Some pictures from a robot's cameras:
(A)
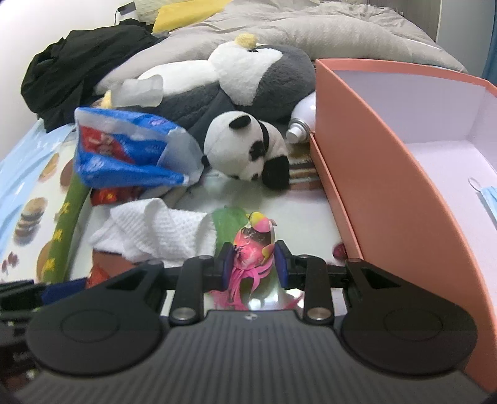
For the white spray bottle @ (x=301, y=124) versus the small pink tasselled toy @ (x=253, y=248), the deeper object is the white spray bottle.
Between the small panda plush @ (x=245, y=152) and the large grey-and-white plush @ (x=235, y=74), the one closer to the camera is the small panda plush.
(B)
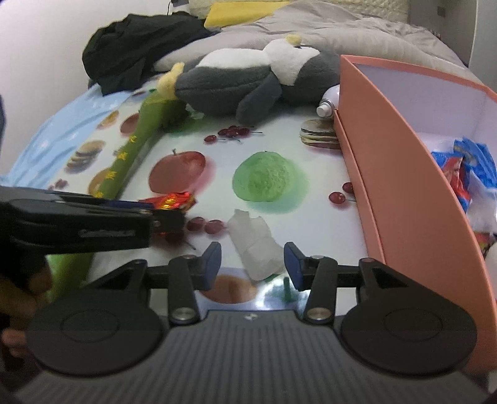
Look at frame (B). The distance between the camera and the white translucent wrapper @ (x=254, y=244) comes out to 19 cm.
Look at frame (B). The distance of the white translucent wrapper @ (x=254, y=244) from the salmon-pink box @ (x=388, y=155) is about 13 cm.
